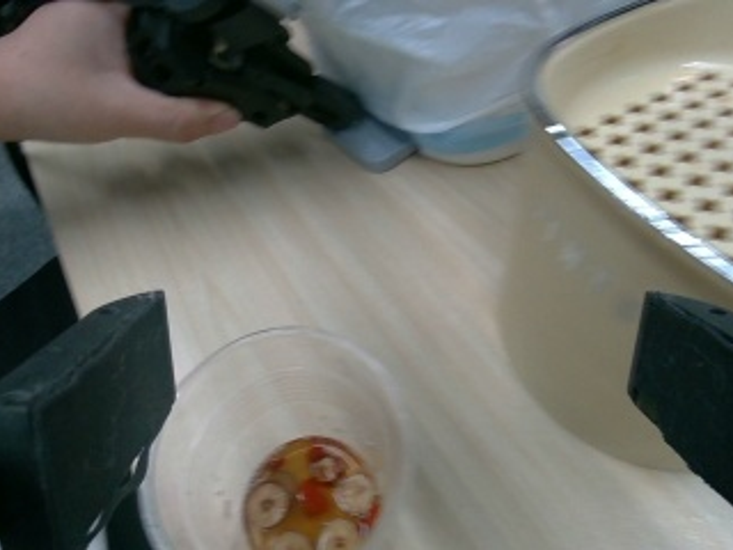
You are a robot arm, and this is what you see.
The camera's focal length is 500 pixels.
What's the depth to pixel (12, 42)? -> In this image, the depth of pixel (12, 42) is roughly 22.3 cm.
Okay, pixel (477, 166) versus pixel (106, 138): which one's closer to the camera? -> Between pixel (477, 166) and pixel (106, 138), the lens is nearest to pixel (106, 138).
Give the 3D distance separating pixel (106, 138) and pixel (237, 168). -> Taking depth into account, pixel (106, 138) and pixel (237, 168) are 9.5 cm apart.
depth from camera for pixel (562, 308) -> Pixel (562, 308) is at a depth of 18.2 cm.
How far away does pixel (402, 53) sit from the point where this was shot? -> The depth at pixel (402, 53) is 24.4 cm.
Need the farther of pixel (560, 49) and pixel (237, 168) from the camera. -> Between pixel (560, 49) and pixel (237, 168), the one lying at greater depth is pixel (237, 168).
